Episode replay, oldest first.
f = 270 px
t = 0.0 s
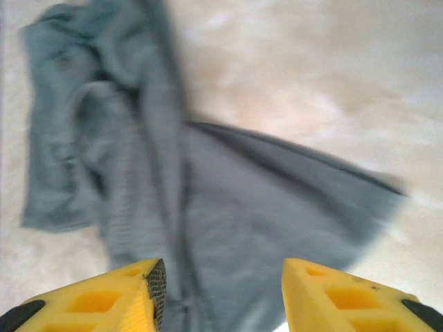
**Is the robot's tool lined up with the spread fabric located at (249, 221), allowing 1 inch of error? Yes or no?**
No.

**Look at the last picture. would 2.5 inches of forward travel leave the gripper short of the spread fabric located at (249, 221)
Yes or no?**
Yes.

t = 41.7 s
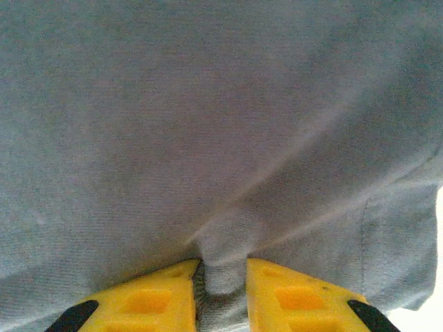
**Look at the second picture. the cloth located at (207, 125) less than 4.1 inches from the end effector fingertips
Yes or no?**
Yes.

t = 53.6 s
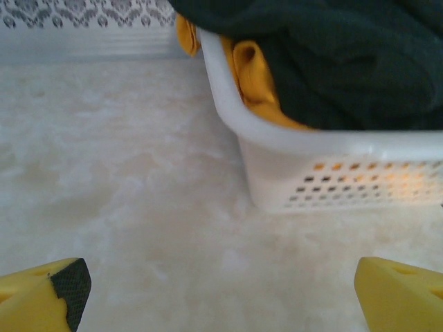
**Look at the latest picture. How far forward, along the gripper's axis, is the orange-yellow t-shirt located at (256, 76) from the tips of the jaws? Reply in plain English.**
Roughly 4.7 inches ahead of the tips.

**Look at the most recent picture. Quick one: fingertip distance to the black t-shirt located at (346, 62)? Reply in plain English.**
Looks like 4.6 inches.

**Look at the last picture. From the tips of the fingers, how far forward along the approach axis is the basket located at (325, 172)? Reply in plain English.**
I'd say 2.7 inches.

